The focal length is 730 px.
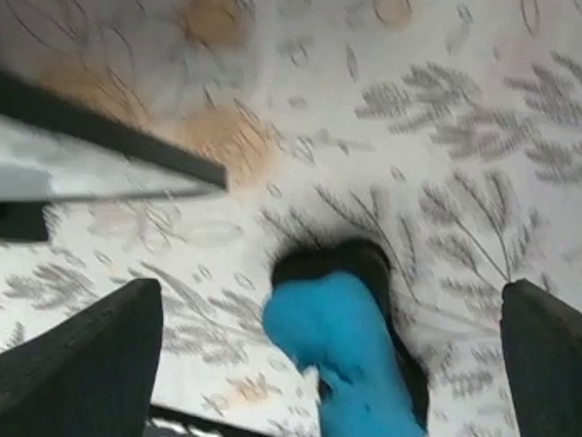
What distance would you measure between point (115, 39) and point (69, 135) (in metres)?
0.102

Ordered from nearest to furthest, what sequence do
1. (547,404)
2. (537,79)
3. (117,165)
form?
(547,404)
(117,165)
(537,79)

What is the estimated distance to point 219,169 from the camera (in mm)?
168

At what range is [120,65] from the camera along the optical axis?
0.205 meters

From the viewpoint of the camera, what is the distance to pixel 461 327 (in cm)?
23.5

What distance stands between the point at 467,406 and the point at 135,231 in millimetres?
129

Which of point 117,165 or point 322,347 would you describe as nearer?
point 117,165

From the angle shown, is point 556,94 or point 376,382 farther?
point 376,382

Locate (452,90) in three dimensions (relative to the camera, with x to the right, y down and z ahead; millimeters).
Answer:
(44, -35, 193)

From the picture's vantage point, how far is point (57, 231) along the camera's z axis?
240 millimetres

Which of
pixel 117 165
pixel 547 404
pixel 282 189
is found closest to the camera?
pixel 547 404

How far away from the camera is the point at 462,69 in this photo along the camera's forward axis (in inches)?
7.46

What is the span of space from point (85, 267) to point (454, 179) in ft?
0.411

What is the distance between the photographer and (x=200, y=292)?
24.4 cm

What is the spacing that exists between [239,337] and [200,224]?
47 millimetres

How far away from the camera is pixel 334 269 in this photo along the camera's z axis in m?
0.216

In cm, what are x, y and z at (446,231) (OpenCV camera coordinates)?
(4.7, 0.4, 21.6)

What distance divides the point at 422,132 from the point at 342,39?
0.035 metres

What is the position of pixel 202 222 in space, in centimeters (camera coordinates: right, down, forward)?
(-2.7, 0.1, 22.9)

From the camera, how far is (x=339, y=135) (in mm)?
206

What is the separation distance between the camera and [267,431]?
27.5 cm
